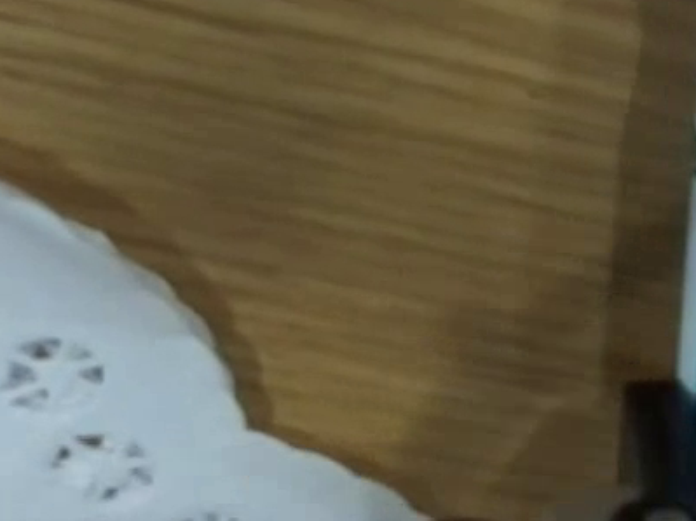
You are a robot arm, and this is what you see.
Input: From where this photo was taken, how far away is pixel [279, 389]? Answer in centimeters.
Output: 18.4 centimeters
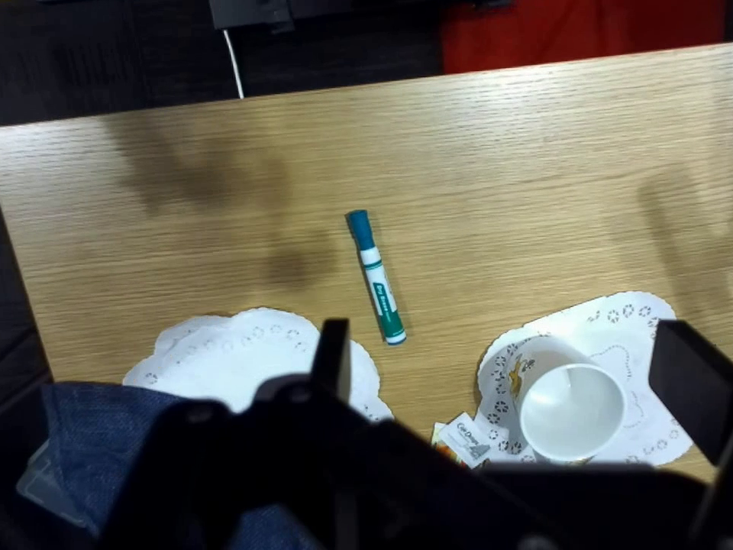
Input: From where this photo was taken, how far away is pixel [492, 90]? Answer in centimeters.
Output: 48.6 centimeters
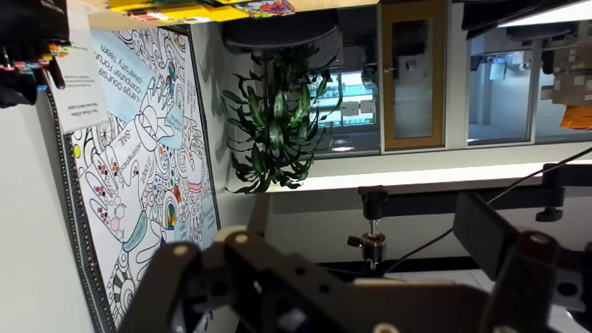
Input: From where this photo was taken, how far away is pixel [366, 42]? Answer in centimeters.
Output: 476.9 centimeters
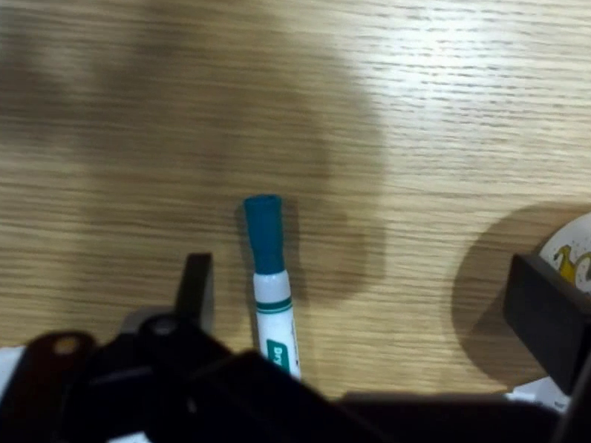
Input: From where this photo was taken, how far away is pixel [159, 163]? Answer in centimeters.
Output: 24.6 centimeters
